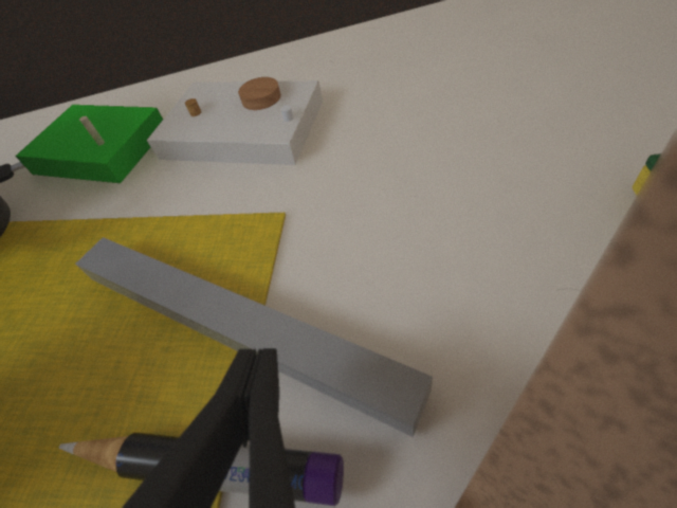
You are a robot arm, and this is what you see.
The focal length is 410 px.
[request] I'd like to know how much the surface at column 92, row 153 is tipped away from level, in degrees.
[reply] 0
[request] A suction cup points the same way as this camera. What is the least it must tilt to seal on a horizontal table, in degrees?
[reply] 39
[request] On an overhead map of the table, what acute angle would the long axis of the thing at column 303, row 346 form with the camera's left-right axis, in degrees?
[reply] 28
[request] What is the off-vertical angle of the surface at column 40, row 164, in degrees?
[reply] 0
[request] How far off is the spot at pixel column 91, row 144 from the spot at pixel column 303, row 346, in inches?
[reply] 9.8
